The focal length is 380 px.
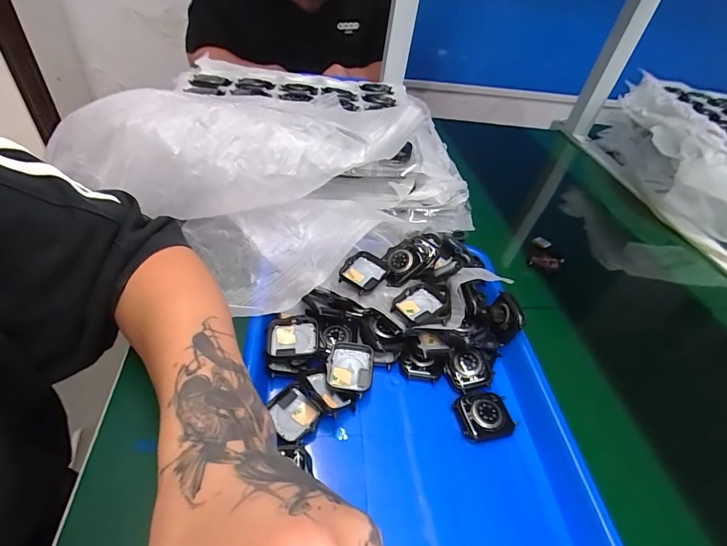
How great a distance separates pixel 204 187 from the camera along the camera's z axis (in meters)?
0.345

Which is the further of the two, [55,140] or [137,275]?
[55,140]

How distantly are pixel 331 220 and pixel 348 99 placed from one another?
9.36 inches

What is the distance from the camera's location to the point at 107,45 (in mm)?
1097

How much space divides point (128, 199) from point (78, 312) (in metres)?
0.091

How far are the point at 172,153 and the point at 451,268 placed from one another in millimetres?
269

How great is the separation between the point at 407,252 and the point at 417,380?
0.122 metres

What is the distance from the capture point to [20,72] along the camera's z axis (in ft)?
3.034

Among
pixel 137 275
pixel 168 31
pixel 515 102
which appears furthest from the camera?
pixel 515 102

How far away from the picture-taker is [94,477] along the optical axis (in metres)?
0.253

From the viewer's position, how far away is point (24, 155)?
9.61 inches

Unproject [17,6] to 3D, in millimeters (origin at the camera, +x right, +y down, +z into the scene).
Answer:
(-820, -631, 897)

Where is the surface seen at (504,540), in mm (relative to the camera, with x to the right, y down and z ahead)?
(95, 180, 255)

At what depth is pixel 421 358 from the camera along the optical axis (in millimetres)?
334

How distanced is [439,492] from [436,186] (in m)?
0.287

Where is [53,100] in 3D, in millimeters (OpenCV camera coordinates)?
(-838, -467, 1025)

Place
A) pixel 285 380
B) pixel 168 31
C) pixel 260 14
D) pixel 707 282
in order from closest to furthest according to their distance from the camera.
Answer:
pixel 285 380 < pixel 707 282 < pixel 260 14 < pixel 168 31

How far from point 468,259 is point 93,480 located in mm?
353

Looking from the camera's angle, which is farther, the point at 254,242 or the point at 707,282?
the point at 707,282

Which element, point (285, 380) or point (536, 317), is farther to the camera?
point (536, 317)

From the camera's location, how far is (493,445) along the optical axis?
0.990 feet

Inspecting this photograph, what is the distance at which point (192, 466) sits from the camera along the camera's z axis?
0.148 metres

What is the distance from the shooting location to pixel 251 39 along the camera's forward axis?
2.932 ft
